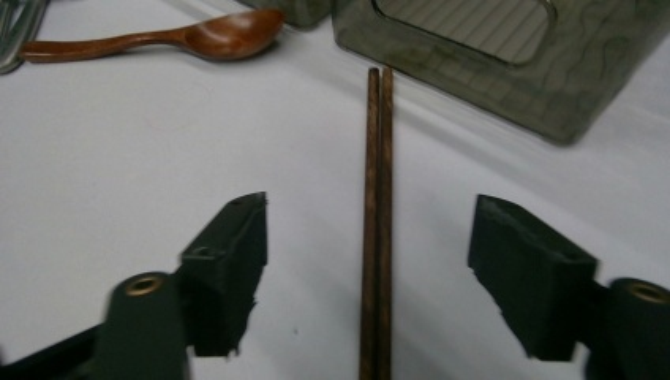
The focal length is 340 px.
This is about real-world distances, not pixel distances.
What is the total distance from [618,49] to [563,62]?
0.057ft

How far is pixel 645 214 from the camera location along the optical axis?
0.138m

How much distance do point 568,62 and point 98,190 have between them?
21.8 centimetres

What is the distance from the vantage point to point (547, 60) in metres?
0.138

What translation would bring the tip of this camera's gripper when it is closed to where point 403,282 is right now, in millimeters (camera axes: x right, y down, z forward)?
(18, 29, 20)

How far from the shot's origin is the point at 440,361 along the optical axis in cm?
11.7

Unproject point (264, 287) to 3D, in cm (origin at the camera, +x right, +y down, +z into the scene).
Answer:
(-2.8, 3.9, 13.7)

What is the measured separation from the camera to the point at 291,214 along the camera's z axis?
153 mm

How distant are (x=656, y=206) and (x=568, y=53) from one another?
0.239 feet

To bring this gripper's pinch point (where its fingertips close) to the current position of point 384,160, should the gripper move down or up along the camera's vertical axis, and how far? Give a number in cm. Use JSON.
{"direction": "up", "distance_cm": 2.0}

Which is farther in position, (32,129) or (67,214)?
(32,129)

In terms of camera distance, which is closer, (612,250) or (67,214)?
(612,250)

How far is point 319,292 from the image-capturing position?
134 mm

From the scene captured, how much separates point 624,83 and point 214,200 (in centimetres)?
17.8

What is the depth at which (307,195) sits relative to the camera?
0.519 feet

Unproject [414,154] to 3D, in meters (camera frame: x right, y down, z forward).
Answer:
(0.038, -0.017, 0.165)

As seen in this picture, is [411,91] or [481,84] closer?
[481,84]

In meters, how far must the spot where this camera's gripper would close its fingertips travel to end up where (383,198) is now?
0.040

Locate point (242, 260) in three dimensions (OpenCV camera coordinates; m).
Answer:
(-0.020, 0.016, 0.076)

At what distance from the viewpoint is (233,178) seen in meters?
0.167

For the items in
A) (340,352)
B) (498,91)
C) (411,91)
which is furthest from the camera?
(411,91)

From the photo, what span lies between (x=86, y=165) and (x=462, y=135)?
195 mm

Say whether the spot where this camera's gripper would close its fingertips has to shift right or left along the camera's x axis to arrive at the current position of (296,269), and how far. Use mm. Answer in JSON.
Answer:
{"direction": "left", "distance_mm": 24}

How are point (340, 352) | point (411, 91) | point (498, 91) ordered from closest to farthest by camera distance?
1. point (340, 352)
2. point (498, 91)
3. point (411, 91)

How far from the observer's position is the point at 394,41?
182 millimetres

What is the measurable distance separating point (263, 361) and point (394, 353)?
0.047 meters

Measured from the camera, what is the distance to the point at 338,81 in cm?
19.7
